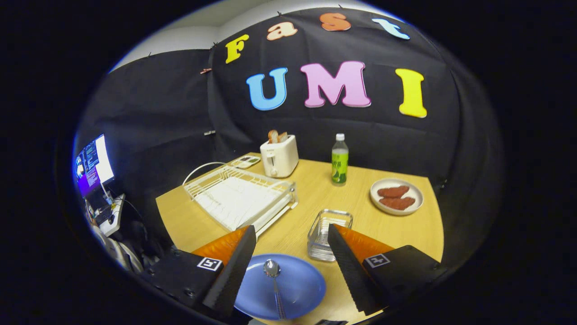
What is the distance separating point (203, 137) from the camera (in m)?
1.024

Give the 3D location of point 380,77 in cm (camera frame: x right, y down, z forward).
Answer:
(41.8, -49.9, 47.5)

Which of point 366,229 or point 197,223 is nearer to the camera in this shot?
point 366,229

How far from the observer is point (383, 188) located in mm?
466

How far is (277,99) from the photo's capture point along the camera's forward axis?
775mm

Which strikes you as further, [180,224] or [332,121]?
[332,121]

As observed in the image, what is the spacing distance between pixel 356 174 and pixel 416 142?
15.74 inches

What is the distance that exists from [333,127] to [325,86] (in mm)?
248

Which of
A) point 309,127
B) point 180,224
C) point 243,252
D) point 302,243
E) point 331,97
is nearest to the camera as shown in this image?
point 243,252

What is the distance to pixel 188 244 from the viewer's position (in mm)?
303

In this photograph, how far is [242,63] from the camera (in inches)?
28.92

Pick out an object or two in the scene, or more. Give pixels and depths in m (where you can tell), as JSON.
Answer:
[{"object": "metal spoon", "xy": [273, 273], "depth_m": 0.223}, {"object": "white toaster", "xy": [279, 155], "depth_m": 0.589}, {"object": "wooden table", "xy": [315, 194], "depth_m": 0.514}, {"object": "green bottle", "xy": [340, 160], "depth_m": 0.487}, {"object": "clear plastic basket", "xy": [320, 236]}, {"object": "white dish rack", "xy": [239, 196], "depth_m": 0.528}]

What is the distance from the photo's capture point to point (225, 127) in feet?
3.474

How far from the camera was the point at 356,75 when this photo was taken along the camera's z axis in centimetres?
52.2

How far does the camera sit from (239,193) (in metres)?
0.552

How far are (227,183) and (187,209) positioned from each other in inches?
9.41

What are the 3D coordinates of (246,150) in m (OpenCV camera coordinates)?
(-0.351, -0.155, 1.087)

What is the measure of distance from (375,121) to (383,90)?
0.194 meters
